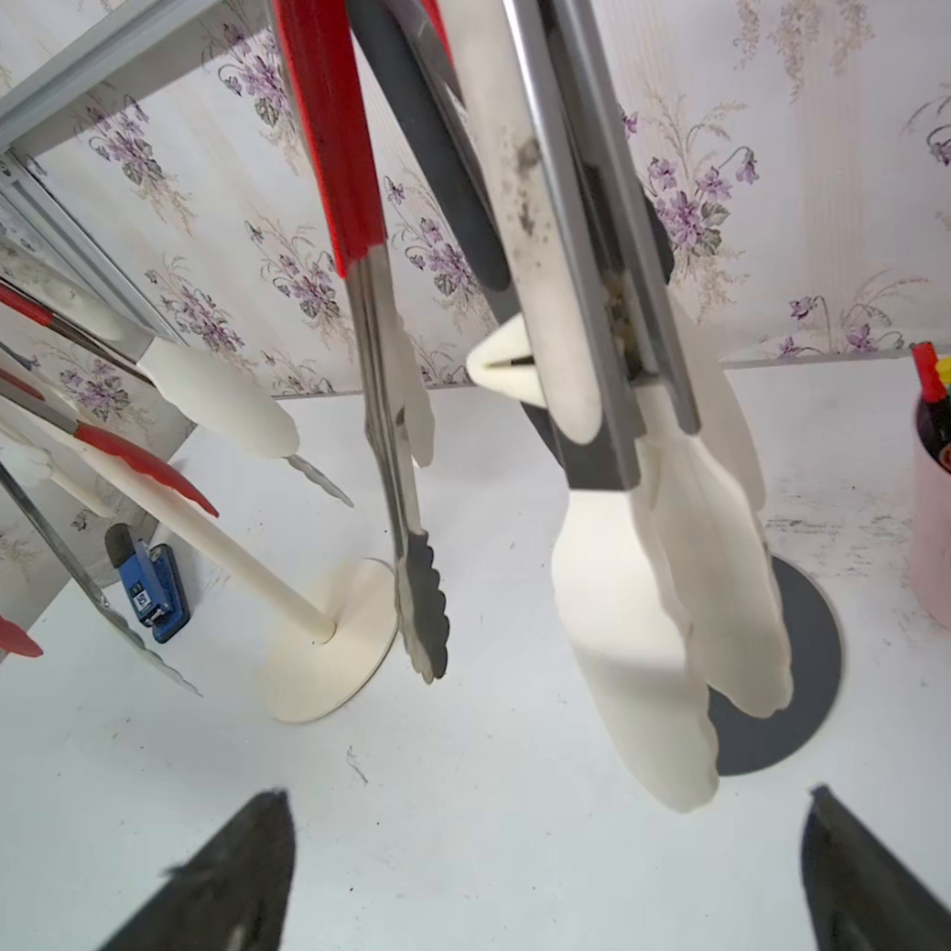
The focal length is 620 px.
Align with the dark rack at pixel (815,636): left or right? Right
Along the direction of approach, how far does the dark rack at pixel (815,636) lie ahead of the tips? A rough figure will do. Approximately 9in
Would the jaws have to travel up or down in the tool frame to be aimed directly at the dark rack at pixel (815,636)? Down
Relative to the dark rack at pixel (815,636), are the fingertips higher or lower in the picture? Lower
